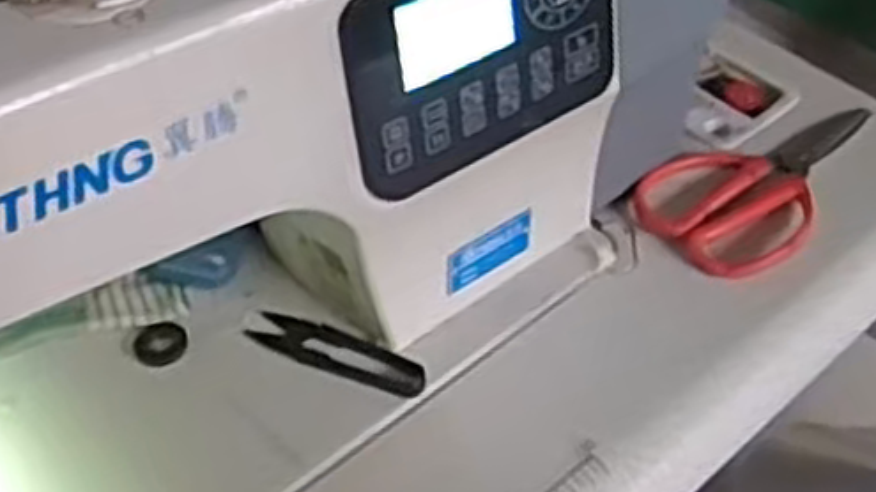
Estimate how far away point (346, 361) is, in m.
0.598
